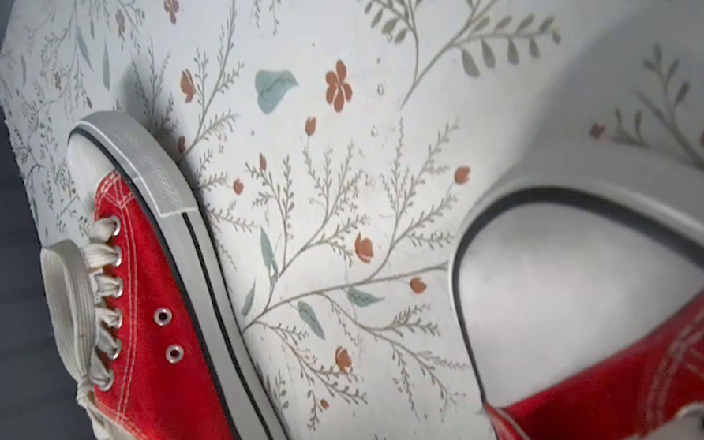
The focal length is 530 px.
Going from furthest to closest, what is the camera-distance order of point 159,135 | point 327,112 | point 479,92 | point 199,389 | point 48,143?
point 48,143 → point 159,135 → point 199,389 → point 327,112 → point 479,92

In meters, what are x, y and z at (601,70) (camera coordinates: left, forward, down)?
(-0.067, 0.140, -0.037)

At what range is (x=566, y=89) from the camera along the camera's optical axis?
0.148m

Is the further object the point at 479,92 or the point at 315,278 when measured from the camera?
the point at 315,278

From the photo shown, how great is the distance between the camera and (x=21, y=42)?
53.4 cm

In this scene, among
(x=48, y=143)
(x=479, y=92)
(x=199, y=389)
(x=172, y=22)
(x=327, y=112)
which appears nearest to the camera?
(x=479, y=92)

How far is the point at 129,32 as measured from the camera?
1.194 ft

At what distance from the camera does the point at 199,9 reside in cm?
29.6

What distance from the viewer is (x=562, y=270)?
0.395 ft

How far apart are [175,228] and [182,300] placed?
3.7 cm

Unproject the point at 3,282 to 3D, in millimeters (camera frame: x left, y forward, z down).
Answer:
(360, 611, 68)

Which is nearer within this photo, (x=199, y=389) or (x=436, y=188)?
(x=436, y=188)

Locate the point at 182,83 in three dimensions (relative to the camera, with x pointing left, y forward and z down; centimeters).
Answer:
(8.9, 32.1, -6.6)

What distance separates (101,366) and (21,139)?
39.7 centimetres

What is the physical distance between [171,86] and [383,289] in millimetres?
187

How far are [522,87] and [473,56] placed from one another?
0.79 inches

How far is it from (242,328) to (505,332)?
20.2 centimetres

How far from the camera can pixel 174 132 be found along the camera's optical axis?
1.101 ft

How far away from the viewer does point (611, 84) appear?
0.138m

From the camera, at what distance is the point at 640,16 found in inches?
5.18

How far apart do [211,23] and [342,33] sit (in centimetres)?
9.8

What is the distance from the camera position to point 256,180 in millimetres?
277

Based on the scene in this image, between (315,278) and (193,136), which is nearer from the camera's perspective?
(315,278)
